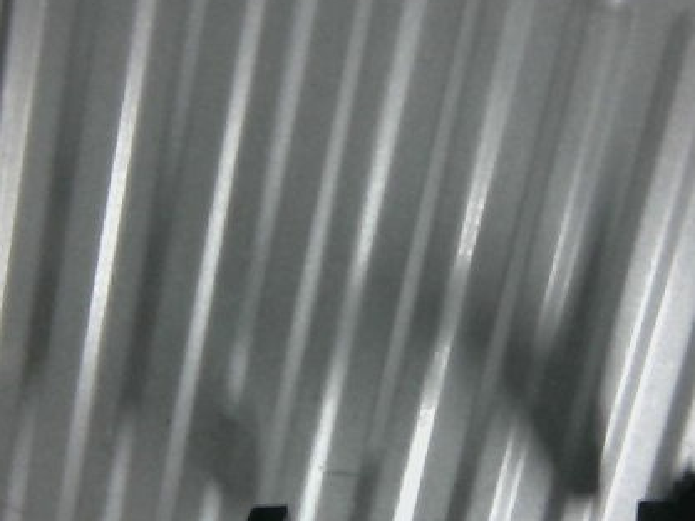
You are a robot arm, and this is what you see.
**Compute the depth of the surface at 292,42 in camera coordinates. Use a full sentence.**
The distance between the lens and the surface at 292,42 is 15.1 cm.

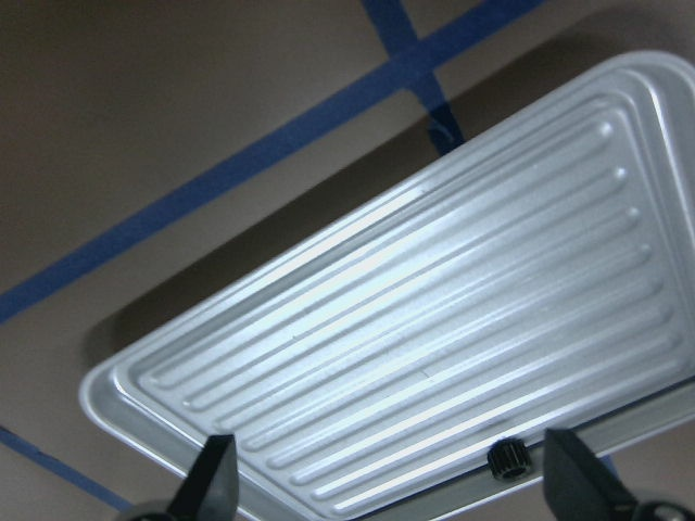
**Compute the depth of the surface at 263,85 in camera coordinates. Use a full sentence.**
The distance between the lens and the surface at 263,85 is 15.6 cm.

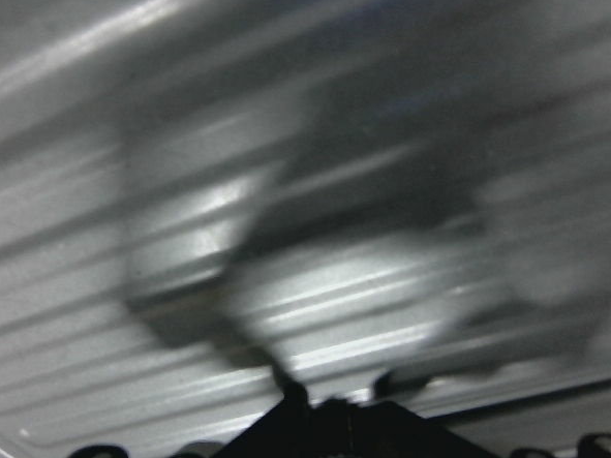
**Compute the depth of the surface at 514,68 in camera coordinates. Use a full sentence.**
The distance between the lens and the surface at 514,68 is 8.3 cm.

